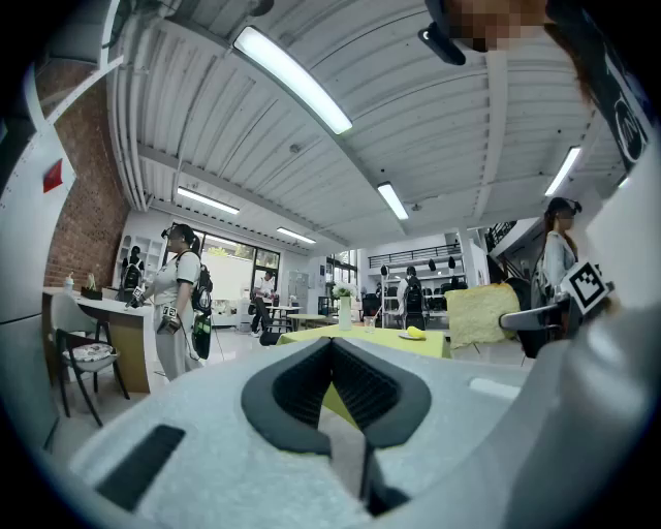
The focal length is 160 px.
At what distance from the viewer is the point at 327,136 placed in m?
1.450

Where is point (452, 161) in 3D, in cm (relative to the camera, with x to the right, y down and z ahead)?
(185.8, -151.1, 175.6)

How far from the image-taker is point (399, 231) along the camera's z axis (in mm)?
4298

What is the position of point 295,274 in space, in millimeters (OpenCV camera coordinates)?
(-1146, 441, 5084)

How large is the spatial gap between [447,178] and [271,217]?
3.902 meters

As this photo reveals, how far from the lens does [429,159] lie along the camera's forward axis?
183.7 cm

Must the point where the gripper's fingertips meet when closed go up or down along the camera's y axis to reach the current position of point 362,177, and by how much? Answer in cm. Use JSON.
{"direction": "up", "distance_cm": 127.4}

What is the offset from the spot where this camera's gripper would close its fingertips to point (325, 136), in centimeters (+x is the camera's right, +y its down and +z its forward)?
(-5.8, -143.0, 134.4)

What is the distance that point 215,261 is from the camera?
12.610 ft

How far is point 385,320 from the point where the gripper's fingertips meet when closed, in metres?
3.586

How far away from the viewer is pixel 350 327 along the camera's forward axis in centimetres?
104.0

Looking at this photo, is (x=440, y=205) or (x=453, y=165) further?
(x=440, y=205)

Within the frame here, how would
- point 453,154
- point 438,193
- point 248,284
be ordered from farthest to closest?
1. point 248,284
2. point 438,193
3. point 453,154

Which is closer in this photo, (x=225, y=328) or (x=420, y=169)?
(x=420, y=169)

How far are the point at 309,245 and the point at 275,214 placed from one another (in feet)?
6.762

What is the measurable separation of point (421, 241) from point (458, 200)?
2318mm

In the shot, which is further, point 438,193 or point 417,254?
point 417,254

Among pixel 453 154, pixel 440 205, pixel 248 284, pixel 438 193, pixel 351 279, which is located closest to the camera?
pixel 453 154

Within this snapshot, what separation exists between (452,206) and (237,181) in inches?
175.87

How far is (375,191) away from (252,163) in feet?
6.633

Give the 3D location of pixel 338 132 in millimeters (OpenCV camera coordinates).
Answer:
(78, -1271, 1282)

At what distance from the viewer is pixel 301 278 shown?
5183 millimetres

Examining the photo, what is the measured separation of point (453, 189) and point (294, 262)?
485.1cm

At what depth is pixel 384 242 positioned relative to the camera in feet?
14.805

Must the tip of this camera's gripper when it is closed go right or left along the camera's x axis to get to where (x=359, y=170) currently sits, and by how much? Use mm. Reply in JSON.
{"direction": "right", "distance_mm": 405}

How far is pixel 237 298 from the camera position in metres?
4.176

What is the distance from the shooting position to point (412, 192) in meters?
2.636
